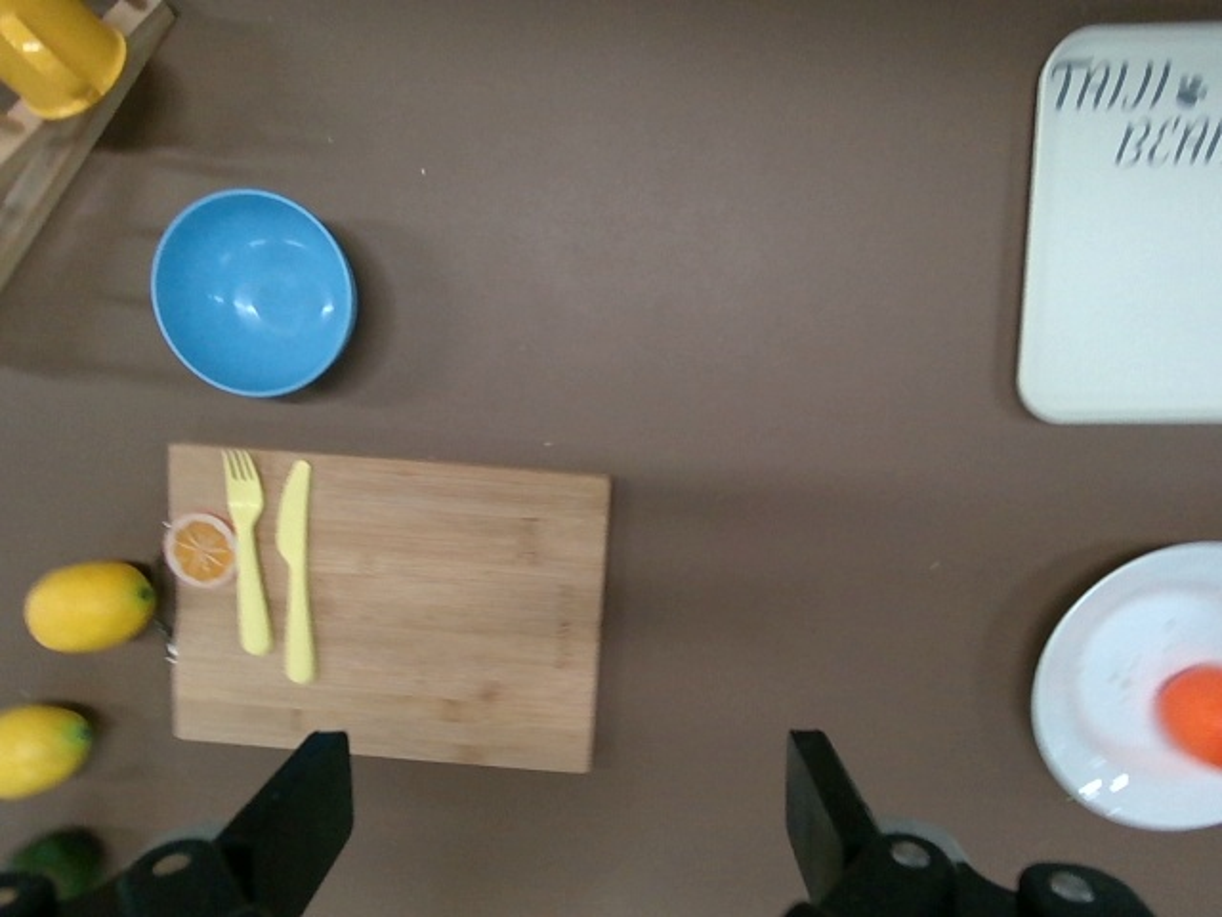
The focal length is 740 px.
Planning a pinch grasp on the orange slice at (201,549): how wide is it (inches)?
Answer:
2.2in
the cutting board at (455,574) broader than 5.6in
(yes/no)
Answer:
Yes
